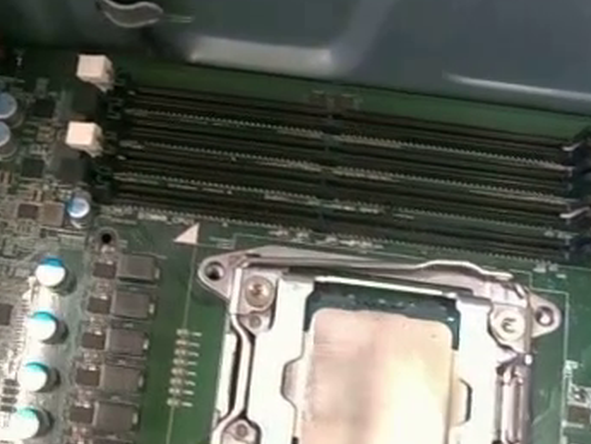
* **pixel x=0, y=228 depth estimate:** 18.6 centimetres.
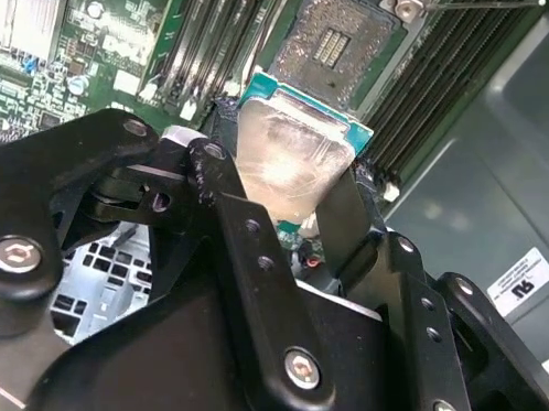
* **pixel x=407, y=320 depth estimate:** 8.7 centimetres.
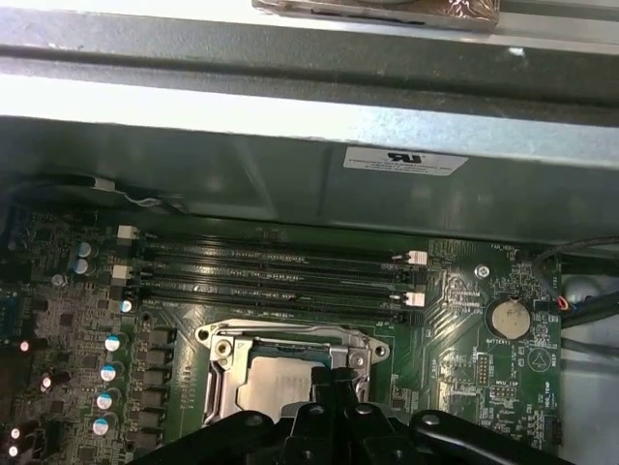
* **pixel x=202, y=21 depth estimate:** 6.2 centimetres.
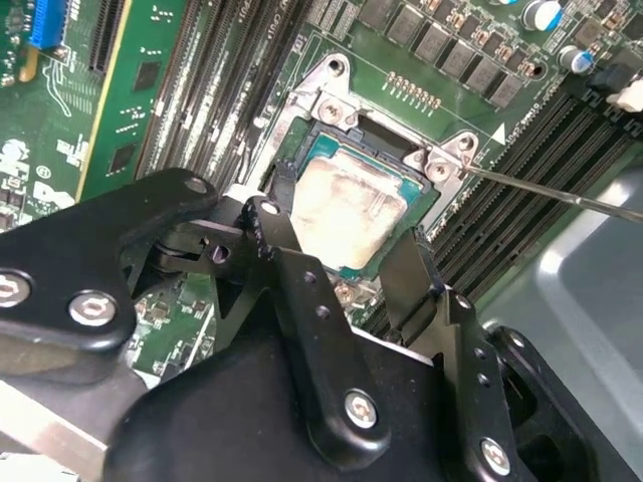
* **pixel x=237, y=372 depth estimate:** 6.5 centimetres.
